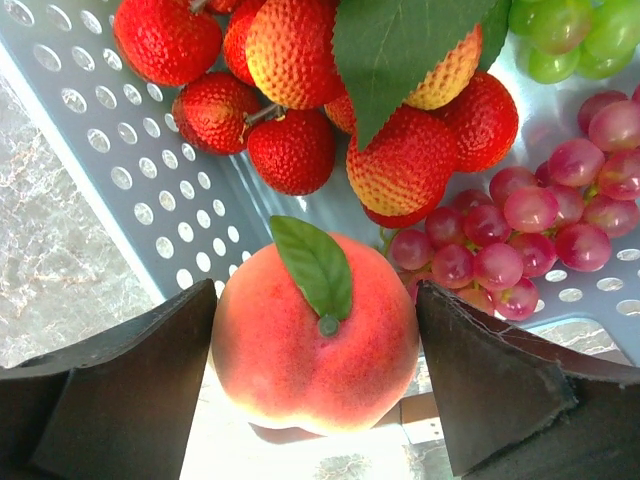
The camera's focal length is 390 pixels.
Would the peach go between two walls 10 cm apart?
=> Yes.
